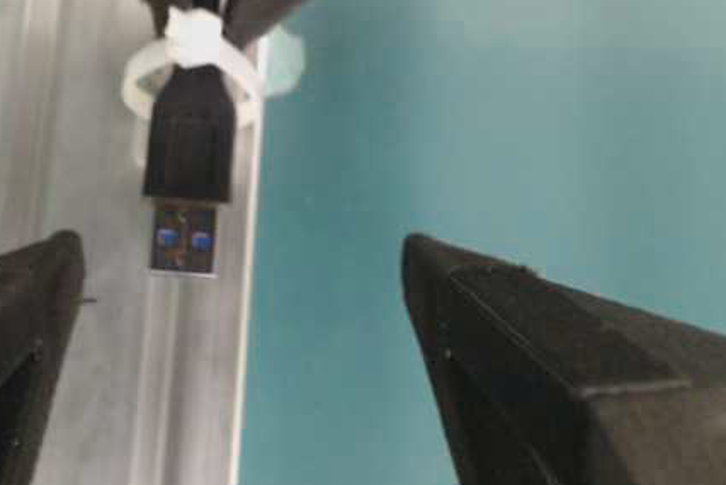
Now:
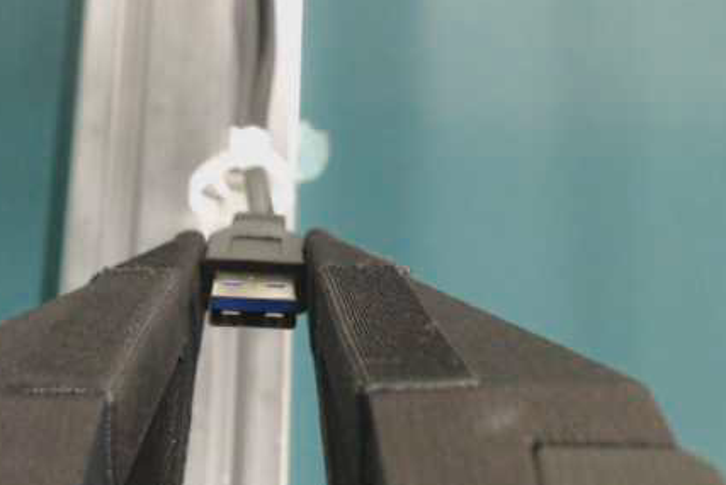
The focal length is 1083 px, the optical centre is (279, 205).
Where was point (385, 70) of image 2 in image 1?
out of view
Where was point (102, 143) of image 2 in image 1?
[13, 24]
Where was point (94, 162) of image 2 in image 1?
[0, 47]
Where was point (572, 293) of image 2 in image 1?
[604, 250]
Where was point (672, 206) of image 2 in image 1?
out of view
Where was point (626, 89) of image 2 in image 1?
[675, 3]
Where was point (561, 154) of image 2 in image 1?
[595, 77]
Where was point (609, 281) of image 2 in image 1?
[651, 237]
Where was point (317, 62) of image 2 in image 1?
out of view
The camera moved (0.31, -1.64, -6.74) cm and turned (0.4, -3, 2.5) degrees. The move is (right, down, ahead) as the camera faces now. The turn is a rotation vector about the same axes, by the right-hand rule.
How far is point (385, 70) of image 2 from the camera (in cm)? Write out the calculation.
Match in image 1: out of view, so can't triangulate
Estimated depth: about 32.2 cm
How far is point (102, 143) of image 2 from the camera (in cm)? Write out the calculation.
Match in image 1: (13, 24)
Lens distortion: small
Without the rotation = (13, 24) rotated by (-0.4, 3, -2.5) degrees = (65, 44)
Shift in y = 44 - 143 = -99 px
Pixels from centre = 44 - 205 = -161 px
Depth = (focal length * move down - pixels from centre * move ahead) / shift = (1083 * (-1.64) - (-161) * (-6.74)) / (-99) = (-1776.12 - 1085.14) / (-99) = -2861.26 / (-99) = 28.9 cm
